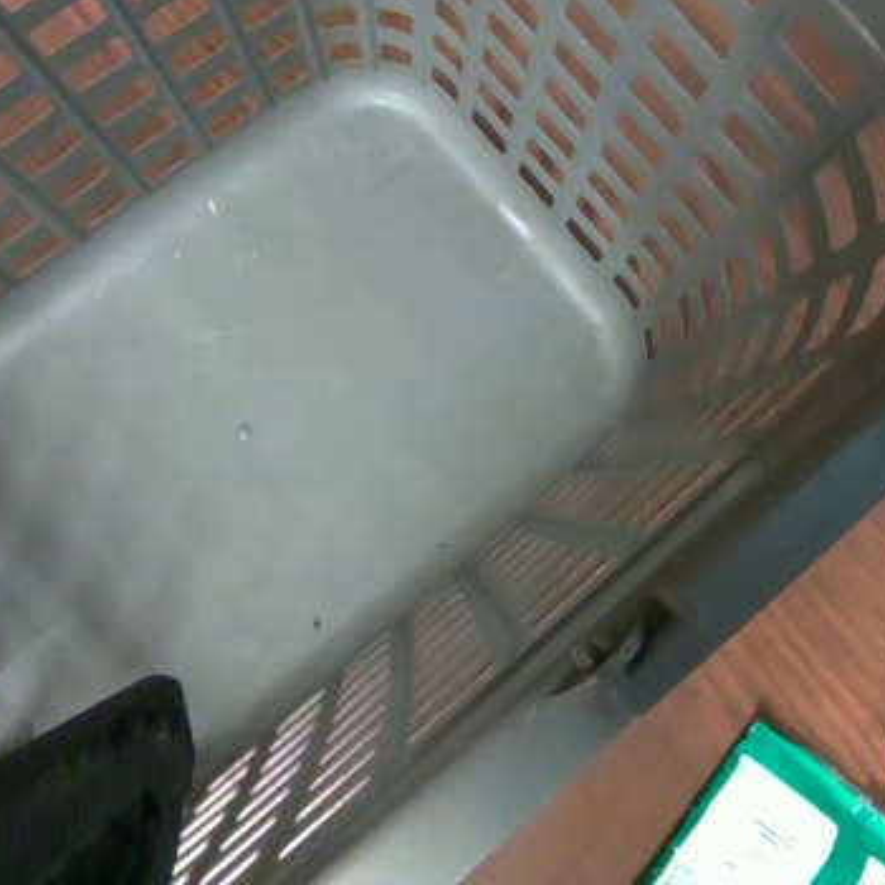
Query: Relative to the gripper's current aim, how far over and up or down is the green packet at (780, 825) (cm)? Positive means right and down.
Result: 12, 28
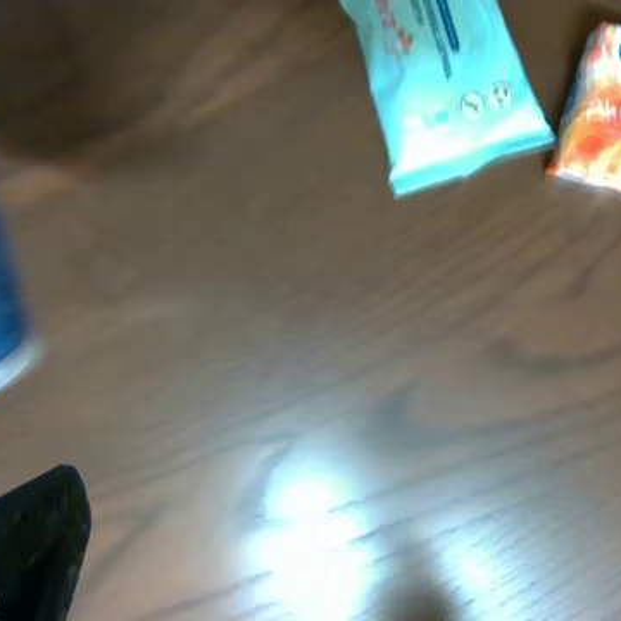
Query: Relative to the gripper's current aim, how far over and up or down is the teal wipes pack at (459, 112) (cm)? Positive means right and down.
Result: 5, -4
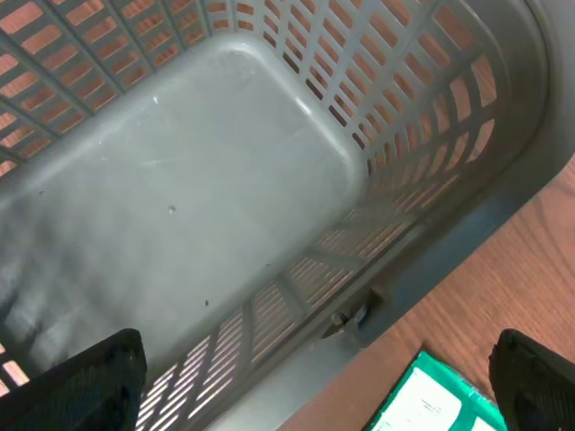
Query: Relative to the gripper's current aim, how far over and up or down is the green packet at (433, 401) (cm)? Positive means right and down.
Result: 12, 28
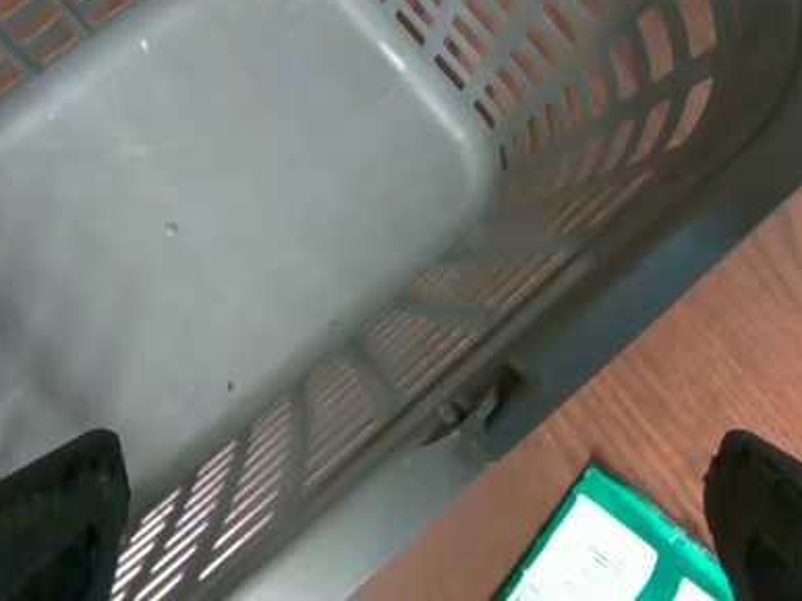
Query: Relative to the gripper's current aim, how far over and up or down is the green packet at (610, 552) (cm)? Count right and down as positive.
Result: 12, 28
